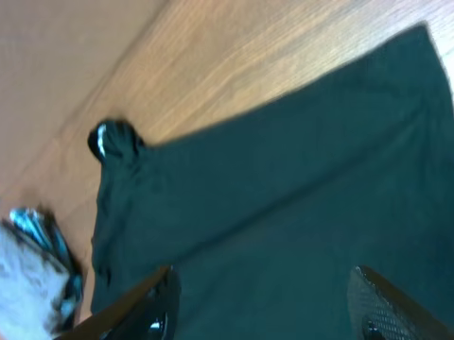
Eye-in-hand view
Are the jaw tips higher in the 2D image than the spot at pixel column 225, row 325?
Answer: Yes.
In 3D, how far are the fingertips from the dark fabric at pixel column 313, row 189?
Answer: Around 246mm, I'd say.
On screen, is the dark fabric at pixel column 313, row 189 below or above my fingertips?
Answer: The dark fabric at pixel column 313, row 189 appears above the fingertips in the 2D image.
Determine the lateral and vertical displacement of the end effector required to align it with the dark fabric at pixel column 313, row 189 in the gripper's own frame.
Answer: Shift 53mm to the right and 88mm down.
